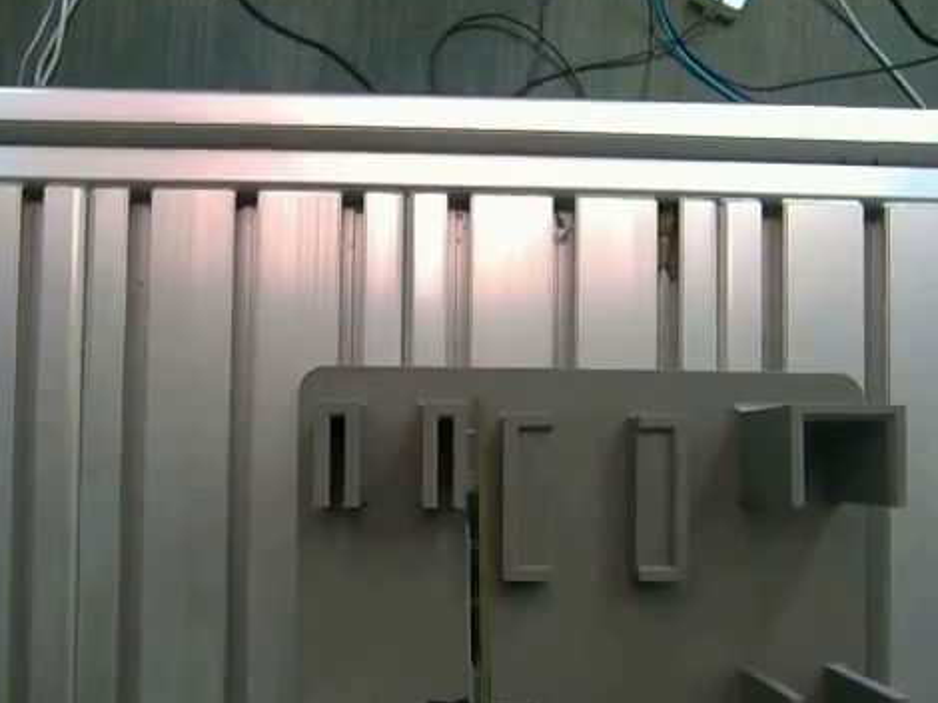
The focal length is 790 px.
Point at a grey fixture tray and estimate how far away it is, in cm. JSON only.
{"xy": [681, 546], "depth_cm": 27.3}
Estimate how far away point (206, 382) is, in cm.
29.2
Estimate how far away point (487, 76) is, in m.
1.136
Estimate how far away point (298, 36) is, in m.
1.132
